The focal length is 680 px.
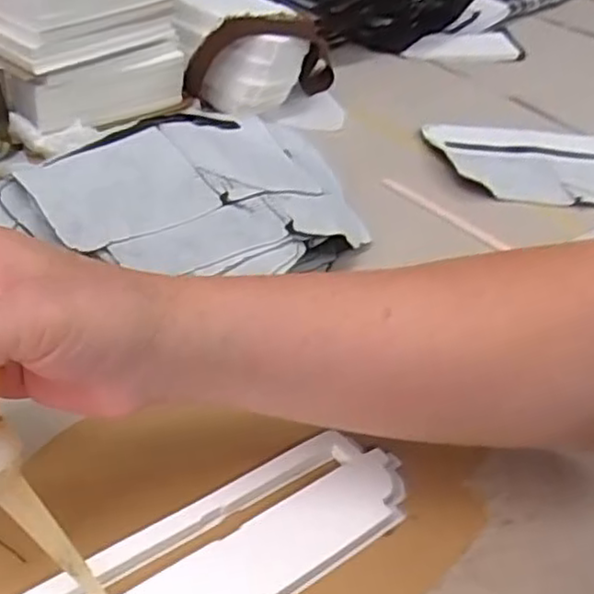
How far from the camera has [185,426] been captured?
0.322m

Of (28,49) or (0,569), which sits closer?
(0,569)

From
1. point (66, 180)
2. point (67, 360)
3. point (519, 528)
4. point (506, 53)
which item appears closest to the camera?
point (67, 360)

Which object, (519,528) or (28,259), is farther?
(519,528)

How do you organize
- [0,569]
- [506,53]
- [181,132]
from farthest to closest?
[506,53] → [181,132] → [0,569]

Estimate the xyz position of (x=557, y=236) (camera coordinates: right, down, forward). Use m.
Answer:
(0.200, -0.046, 0.595)

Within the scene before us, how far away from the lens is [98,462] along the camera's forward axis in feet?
0.979

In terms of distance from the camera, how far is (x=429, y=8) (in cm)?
84.4

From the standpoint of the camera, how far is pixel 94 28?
20.30 inches

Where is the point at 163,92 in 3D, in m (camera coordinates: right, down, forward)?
(-0.123, -0.182, 0.606)

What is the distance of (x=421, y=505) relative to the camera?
0.333 m

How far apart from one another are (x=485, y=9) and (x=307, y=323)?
808 mm

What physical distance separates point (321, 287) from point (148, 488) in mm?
125

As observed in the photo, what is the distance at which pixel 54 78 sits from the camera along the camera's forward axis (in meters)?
0.506

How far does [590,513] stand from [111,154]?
0.335 m

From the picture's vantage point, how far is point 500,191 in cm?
61.0

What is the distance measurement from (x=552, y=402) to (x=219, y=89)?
1.445ft

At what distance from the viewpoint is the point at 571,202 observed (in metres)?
0.626

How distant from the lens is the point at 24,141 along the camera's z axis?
1.676 ft

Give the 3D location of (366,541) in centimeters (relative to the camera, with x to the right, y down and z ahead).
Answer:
(2.9, 10.8, 30.5)

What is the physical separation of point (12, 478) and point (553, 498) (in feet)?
0.843

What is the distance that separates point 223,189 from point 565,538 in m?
0.259

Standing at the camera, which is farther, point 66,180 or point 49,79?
point 49,79
